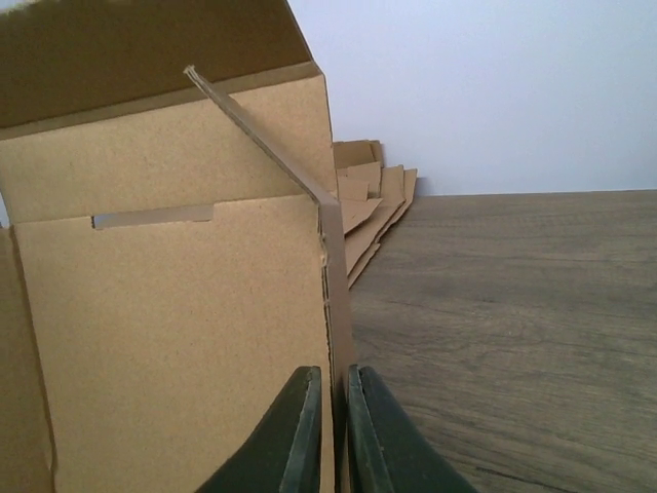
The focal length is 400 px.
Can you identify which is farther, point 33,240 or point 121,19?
point 33,240

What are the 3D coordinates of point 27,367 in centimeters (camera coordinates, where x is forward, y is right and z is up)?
(14.2, -10.7, -4.3)

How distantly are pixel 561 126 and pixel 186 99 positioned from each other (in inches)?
20.40

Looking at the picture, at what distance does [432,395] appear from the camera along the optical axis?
0.270 m

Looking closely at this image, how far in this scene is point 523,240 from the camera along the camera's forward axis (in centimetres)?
42.1

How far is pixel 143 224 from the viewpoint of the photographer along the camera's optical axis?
13.2 cm

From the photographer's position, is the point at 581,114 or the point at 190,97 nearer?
the point at 190,97

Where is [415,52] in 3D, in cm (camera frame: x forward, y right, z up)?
(52.6, 11.7, 25.6)

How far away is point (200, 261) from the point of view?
127mm

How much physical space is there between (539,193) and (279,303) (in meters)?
0.497

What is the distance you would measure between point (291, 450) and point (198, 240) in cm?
8.2

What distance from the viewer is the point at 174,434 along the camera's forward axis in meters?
0.137

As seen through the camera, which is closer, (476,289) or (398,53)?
(476,289)

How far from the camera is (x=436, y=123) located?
559mm

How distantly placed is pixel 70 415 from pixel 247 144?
0.118 metres

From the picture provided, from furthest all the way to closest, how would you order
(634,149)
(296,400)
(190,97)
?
(634,149) > (190,97) > (296,400)

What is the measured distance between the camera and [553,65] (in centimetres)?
46.9

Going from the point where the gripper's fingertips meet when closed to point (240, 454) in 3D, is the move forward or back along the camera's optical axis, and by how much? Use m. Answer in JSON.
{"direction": "back", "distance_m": 0.037}

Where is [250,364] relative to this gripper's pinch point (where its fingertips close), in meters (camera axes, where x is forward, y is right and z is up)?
(0.031, -0.025, -0.003)

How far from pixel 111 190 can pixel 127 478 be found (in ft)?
0.336

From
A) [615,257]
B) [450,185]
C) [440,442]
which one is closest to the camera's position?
[440,442]

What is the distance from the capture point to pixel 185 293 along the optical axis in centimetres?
13.0

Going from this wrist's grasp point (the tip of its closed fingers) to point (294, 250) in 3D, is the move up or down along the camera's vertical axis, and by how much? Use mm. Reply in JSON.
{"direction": "up", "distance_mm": 33}

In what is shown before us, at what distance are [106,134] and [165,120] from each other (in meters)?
0.022

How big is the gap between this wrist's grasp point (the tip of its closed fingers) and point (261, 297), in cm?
4.0

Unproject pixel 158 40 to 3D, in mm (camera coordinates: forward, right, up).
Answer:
(96, -40, 50)

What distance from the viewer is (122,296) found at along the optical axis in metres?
0.136
